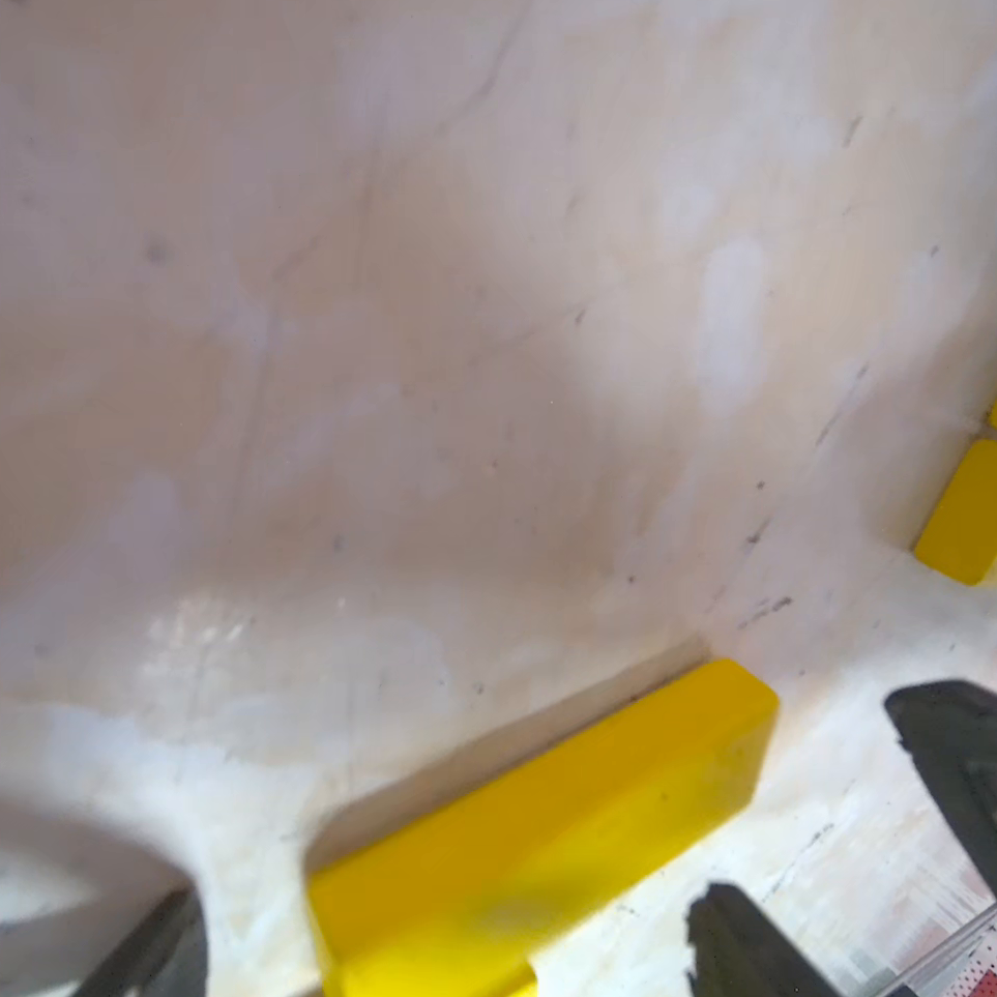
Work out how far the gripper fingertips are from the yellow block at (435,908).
Approx. 0.004 metres
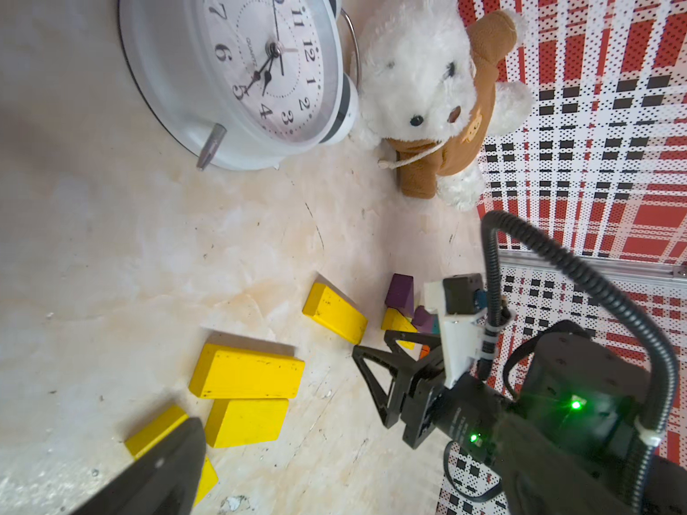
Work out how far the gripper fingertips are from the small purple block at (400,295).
Approx. 0.299 metres
